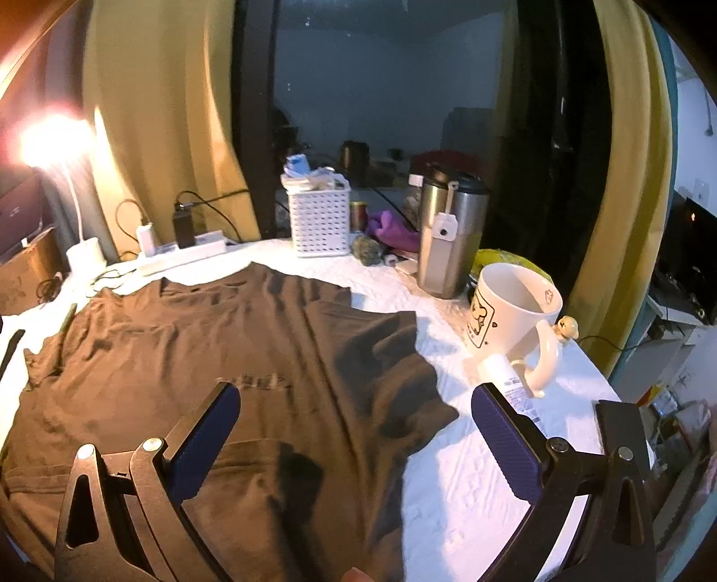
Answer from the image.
Determine whether the spot at pixel (211, 179) is located at a distance greater than 20cm from the camera.
Answer:
yep
camera to the spot at pixel (344, 307) distance pls
Report lengths in cm.
Answer:
about 32.5cm
The spot at pixel (309, 462) — depth (cm)?
Answer:
about 18.3cm
How far away from the viewer does the spot at pixel (546, 105) sit (cm)?
Answer:
about 50.1cm
Judging by depth only, is the spot at pixel (196, 431) nearer to the viewer than the spot at pixel (226, 419)?
Answer:
yep
How far away from the viewer does the spot at pixel (354, 407) sit (cm)?
Answer:
about 21.3cm
How far are the spot at pixel (196, 431) and the spot at pixel (226, 419) from each other (cm)?
Answer:
about 2.0cm
